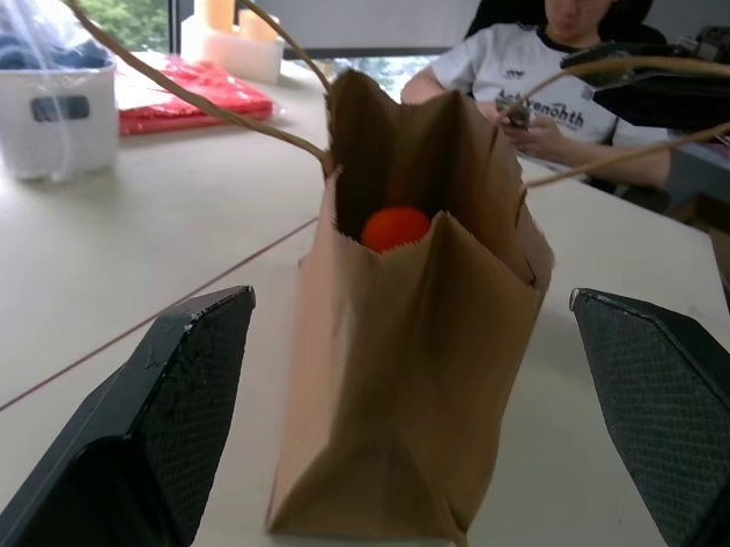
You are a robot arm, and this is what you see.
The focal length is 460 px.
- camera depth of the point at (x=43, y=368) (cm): 25
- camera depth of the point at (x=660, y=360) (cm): 7
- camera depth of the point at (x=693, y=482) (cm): 6
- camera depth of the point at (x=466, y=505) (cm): 20
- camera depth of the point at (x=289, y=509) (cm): 19
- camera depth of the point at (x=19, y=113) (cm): 34
